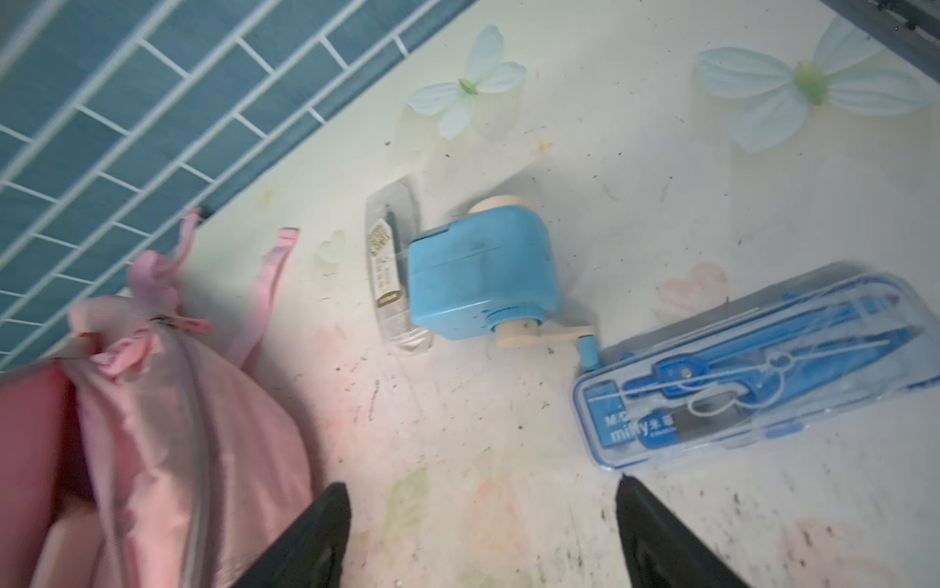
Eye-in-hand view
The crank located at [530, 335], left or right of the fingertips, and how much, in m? Right by 0.032 m
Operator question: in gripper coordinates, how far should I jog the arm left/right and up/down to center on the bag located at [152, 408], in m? Left by 0.216 m, down by 0.068 m
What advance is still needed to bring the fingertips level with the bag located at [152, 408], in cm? About 11.0 cm
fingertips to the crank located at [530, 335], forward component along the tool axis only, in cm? About 9.9 cm
